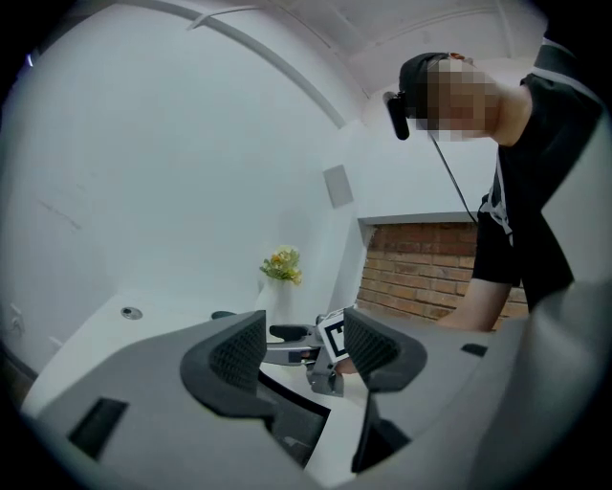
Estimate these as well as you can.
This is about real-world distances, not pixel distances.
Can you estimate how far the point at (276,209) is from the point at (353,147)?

0.590 m

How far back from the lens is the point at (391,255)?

0.689 m

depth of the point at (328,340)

0.193 m

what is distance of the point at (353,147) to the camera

0.731 m

